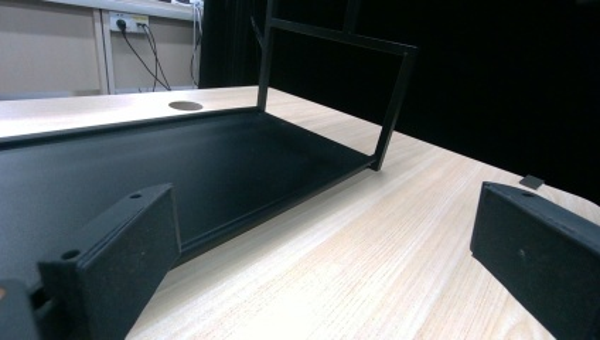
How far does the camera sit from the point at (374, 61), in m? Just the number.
1.054

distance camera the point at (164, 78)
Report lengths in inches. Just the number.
66.3

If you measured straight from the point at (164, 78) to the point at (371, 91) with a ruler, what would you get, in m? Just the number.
1.186

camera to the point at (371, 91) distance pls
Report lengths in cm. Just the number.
108.0

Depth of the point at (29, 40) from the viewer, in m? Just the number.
1.204

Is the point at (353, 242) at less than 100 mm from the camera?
no

